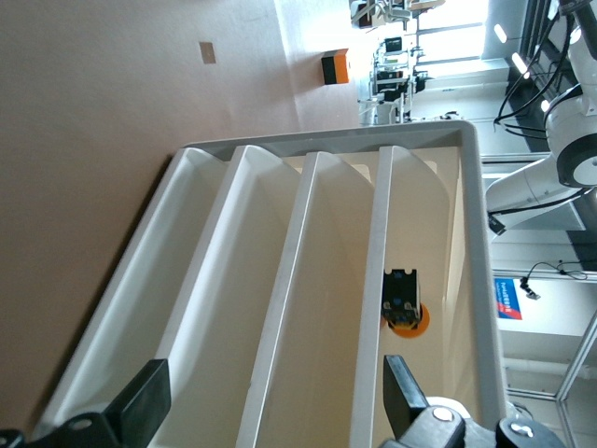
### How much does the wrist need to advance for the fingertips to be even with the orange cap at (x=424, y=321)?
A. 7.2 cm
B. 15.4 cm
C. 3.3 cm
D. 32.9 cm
B.

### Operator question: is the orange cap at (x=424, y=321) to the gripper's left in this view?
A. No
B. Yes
A.

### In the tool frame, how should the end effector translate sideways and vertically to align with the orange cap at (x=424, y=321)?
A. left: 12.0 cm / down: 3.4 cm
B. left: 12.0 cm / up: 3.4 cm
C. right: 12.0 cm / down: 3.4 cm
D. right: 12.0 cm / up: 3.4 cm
C.

